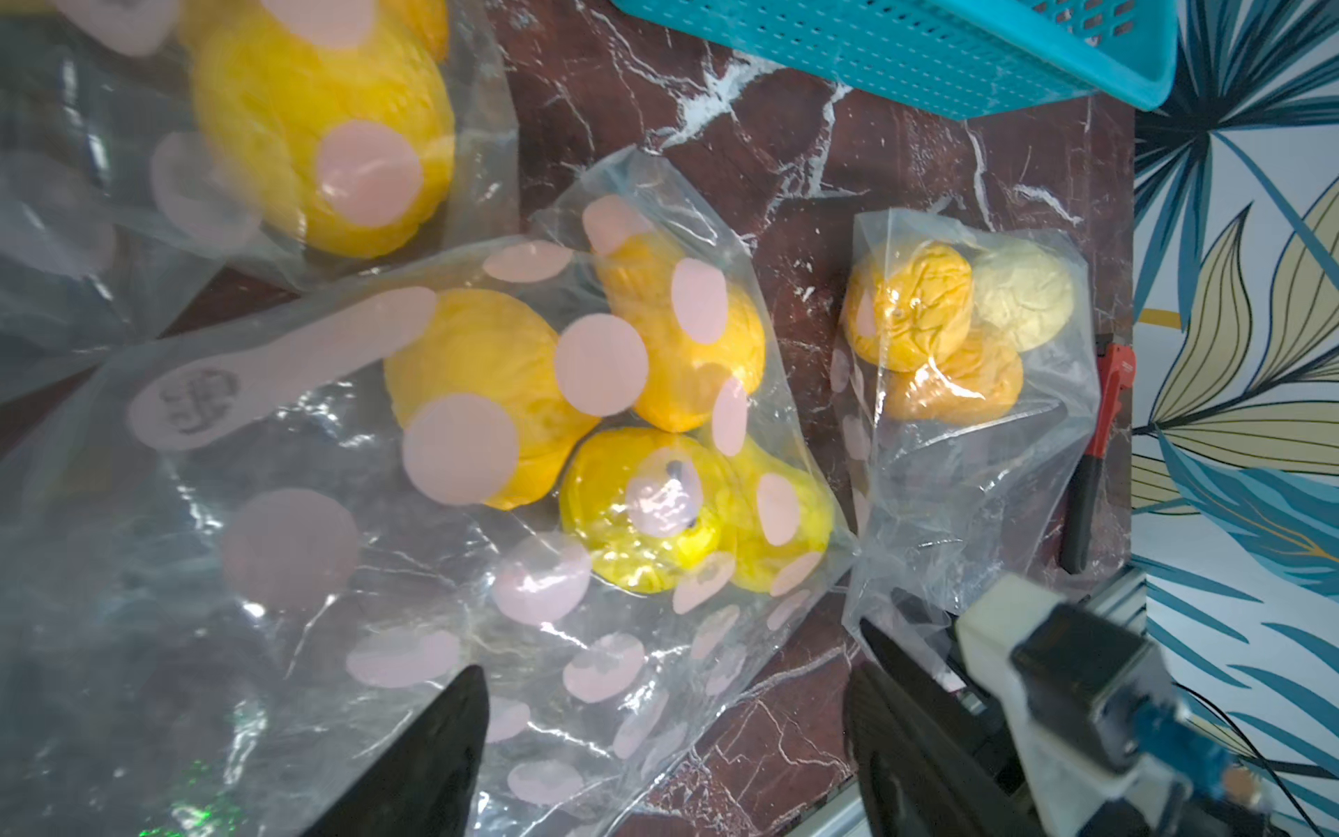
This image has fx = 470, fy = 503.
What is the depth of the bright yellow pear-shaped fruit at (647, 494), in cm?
13.5
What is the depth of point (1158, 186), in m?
0.521
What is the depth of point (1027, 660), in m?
0.150
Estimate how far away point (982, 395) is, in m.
0.274
